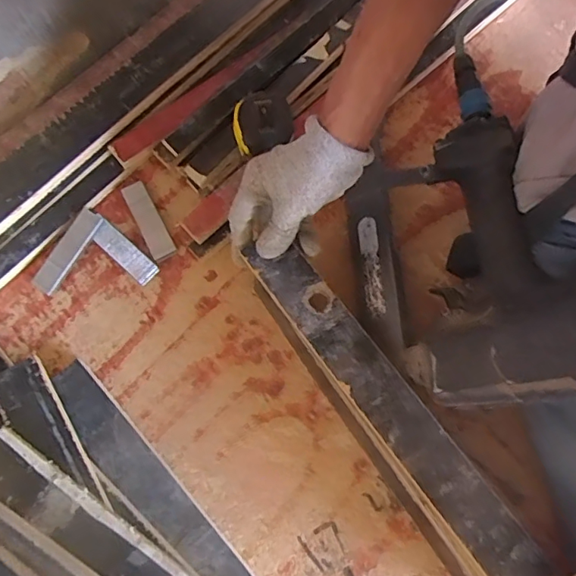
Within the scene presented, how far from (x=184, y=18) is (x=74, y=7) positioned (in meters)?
0.13

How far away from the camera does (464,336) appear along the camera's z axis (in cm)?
41.9

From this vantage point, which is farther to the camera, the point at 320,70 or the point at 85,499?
the point at 320,70

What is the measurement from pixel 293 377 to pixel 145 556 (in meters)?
0.21

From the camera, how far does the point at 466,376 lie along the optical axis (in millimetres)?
405

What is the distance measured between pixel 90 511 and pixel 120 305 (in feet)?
0.68

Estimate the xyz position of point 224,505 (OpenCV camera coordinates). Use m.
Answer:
(-0.060, 0.207, 0.476)

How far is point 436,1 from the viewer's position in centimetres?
37.7

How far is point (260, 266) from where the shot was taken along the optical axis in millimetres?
476

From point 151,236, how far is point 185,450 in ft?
0.75

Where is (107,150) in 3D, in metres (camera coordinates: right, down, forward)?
(-0.210, -0.160, 0.582)

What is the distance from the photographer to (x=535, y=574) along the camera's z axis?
397 millimetres

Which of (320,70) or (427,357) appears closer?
(427,357)

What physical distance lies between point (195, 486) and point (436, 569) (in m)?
0.24

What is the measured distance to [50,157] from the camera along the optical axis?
1.955 ft

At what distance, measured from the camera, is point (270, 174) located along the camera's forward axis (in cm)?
43.1

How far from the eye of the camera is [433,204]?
56.7 centimetres

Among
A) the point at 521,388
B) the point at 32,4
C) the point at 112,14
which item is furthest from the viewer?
the point at 112,14

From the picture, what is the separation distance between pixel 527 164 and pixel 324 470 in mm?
332

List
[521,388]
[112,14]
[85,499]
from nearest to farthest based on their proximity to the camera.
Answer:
[521,388] < [85,499] < [112,14]

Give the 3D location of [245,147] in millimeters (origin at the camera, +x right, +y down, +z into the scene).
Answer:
(-44, -147, 523)

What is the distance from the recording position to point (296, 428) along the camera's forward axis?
1.633ft

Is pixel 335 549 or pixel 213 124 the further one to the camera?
pixel 213 124
